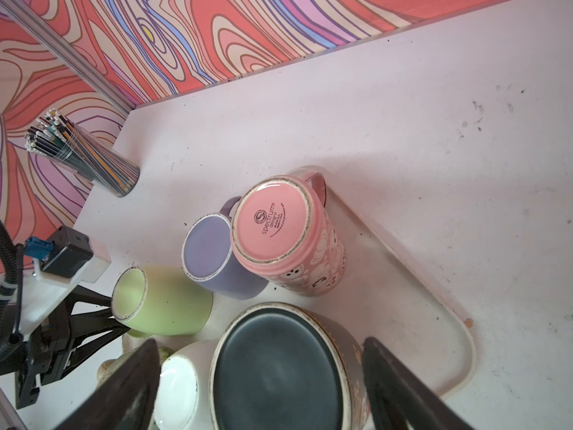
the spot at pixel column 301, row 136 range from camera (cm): 38.5
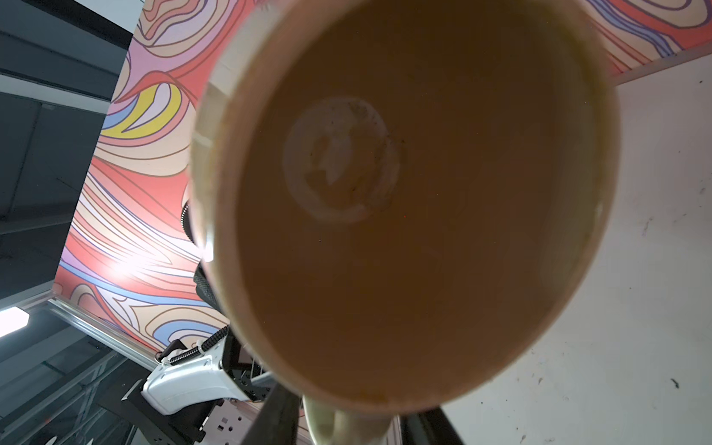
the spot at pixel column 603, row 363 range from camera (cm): 30.3
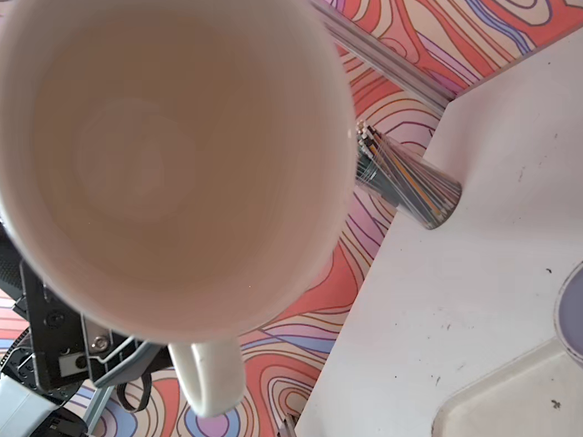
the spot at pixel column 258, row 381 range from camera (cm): 77.6
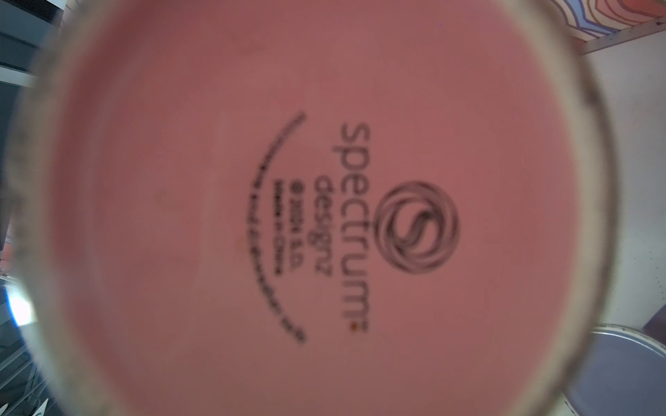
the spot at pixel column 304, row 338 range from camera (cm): 7.2
